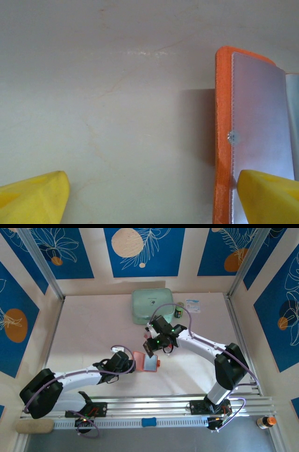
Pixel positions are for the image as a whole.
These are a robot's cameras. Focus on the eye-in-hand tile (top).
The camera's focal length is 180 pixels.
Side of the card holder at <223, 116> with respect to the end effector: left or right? right
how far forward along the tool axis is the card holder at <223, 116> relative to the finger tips 0.018 m
